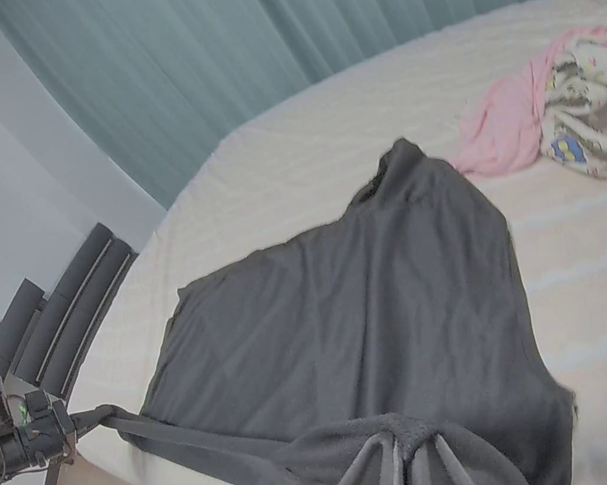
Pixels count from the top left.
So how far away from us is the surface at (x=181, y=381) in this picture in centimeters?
The distance from the camera to the surface at (x=181, y=381) comes out to 45.4 centimeters.
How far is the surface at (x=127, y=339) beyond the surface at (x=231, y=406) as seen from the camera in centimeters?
The surface at (x=127, y=339) is farther from the camera than the surface at (x=231, y=406) by 37.0 centimeters.
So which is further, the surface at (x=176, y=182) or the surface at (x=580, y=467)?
From the camera's viewpoint, the farther of the surface at (x=176, y=182) and the surface at (x=580, y=467) is the surface at (x=176, y=182).
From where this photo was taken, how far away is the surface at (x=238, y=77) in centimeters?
The surface at (x=238, y=77) sits 171.8 centimeters from the camera.
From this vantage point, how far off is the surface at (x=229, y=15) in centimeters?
The surface at (x=229, y=15) appears at a camera distance of 146.1 centimeters.
